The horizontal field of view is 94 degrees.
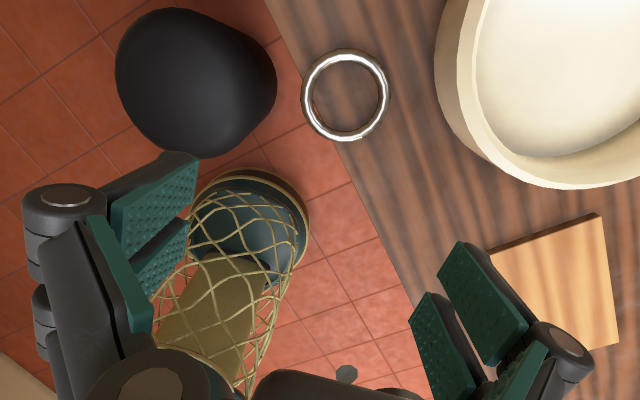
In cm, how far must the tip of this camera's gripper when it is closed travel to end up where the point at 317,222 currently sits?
139.5

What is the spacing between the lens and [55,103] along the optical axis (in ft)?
4.341

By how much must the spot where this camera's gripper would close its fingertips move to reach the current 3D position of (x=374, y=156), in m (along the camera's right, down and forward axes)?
(0.078, -0.083, 0.286)

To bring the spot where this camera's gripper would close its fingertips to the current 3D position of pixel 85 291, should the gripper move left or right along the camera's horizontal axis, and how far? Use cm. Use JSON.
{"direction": "left", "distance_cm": 4.3}

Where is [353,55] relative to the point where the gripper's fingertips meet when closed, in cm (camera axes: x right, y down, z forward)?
(4.1, -19.3, 22.0)

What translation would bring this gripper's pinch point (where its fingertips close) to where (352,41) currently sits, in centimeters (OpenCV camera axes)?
(4.1, -21.4, 22.7)

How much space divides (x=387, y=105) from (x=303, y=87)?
0.108 meters

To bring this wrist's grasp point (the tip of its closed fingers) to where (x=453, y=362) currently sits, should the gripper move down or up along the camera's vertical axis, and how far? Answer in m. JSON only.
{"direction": "down", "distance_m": 0.038}

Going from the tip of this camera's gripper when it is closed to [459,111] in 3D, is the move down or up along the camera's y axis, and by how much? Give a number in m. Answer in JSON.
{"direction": "up", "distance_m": 0.114}

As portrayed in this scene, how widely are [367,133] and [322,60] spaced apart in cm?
10.5

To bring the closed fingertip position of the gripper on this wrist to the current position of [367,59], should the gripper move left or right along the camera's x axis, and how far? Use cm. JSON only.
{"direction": "right", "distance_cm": 5.8}

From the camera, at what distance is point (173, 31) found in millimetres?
764

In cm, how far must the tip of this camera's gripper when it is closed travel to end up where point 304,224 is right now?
122.6

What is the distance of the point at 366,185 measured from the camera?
438 millimetres

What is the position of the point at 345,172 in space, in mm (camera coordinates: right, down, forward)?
(120, -130, 1410)

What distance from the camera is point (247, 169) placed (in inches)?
53.98

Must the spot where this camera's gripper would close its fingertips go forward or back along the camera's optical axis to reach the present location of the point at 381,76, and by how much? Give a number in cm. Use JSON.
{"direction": "forward", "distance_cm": 22.8}

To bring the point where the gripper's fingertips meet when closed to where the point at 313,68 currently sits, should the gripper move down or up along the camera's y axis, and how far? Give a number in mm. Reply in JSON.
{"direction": "up", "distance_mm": 181}

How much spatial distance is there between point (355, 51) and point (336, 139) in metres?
0.107

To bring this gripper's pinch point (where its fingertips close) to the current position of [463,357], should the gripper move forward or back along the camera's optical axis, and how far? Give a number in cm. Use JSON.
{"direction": "back", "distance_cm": 2.3}
